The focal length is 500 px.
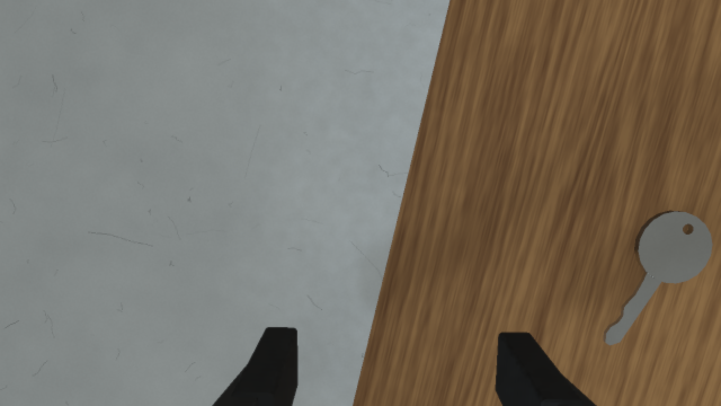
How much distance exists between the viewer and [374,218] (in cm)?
19.1

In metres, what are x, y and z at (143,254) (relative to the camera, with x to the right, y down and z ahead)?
(-0.084, 0.020, 0.193)

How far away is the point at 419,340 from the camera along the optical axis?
0.642 ft

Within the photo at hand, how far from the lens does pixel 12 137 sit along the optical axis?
0.189 m

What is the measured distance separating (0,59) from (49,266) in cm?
7.9

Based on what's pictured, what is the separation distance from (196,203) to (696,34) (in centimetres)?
19.4

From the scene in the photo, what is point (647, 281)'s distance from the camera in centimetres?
18.9

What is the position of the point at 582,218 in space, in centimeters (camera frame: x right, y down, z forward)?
(8.4, 0.6, 18.9)

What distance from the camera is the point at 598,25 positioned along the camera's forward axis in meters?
0.181

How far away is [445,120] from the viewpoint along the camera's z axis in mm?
186

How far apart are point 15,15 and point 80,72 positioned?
3.1 centimetres

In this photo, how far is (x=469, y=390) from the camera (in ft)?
0.649

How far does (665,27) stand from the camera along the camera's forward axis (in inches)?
7.12

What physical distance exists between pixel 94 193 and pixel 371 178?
0.106 m
